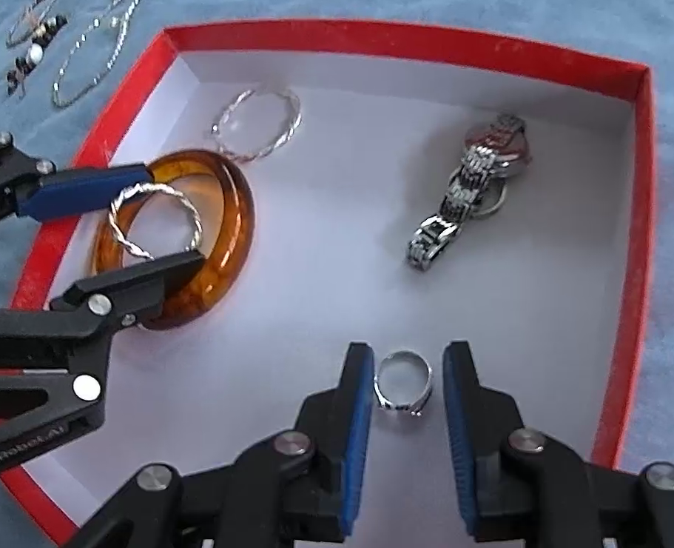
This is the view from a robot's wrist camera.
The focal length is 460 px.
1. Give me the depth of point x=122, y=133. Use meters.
Roughly 0.180 m
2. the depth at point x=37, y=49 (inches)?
Roughly 10.0 in
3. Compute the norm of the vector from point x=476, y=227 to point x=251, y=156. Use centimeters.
Roughly 9.4 cm
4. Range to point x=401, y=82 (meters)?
Roughly 0.161 m
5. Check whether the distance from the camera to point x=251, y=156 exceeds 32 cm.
No
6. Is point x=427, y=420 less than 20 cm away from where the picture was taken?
Yes
